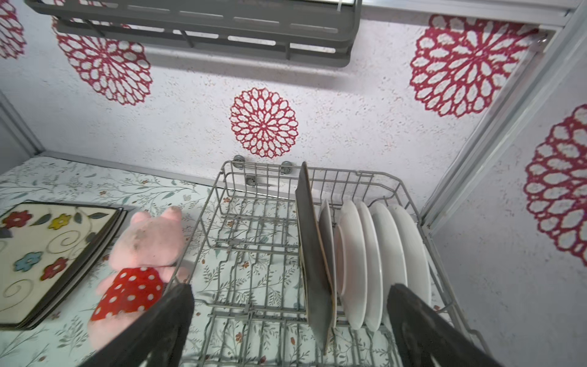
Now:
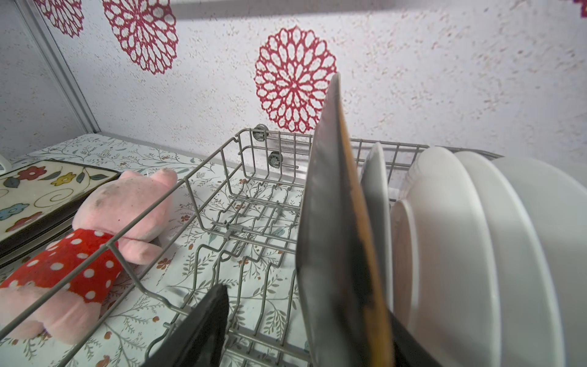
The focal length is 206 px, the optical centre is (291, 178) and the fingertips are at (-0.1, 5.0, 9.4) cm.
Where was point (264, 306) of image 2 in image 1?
[267, 291]
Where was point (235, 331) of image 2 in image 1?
[252, 308]
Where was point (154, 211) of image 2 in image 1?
[177, 243]
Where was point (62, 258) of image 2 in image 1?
[131, 291]
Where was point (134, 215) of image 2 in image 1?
[165, 250]
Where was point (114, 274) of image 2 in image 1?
[161, 293]
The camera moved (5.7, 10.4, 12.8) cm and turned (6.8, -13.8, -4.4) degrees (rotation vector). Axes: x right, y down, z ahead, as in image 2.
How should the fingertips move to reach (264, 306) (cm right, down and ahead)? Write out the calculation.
Same point in image 1: (267, 291)
Lens distortion: small
Without the rotation = (267, 291) rotated by (-6.8, 13.8, 4.4) degrees = (307, 324)
Disparity in x = 307 - 264 = 43 px
Pixels from centre = 307 - 291 = 16 px
Depth = (focal length * move right - pixels from centre * move ahead) / disparity = (206 * 5.7 - 16 * 12.8) / 43 = (1174.2 - 204.8) / 43 = 969.4 / 43 = 22.5 cm
Right of the camera ~ -2.9 cm
Down from the camera ~ 13.2 cm
From the fingertips = (right, down, depth) - fingertips = (-2.9, 13.2, 22.5) - (-0.1, 5.0, 9.4) = (-2.8, 8.2, 13.1) cm
Is that point where the fingertips would close? no
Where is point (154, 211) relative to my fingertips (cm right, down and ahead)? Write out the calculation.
Same point in image 1: (177, 243)
Lens distortion: small
Without the rotation = (177, 243) rotated by (-6.8, 13.8, 4.4) degrees = (227, 256)
Disparity in x = 227 - 154 = 73 px
Pixels from centre = 227 - 291 = -64 px
Depth = (focal length * move right - pixels from centre * move ahead) / disparity = (206 * 5.7 - (-64) * 12.8) / 73 = (1174.2 - (-819.2)) / 73 = 1993.4 / 73 = 27.3 cm
Right of the camera ~ -18.2 cm
Down from the camera ~ 4.1 cm
From the fingertips = (right, down, depth) - fingertips = (-18.2, 4.1, 27.3) - (-0.1, 5.0, 9.4) = (-18.1, -0.9, 17.9) cm
Is that point where the fingertips would close? no
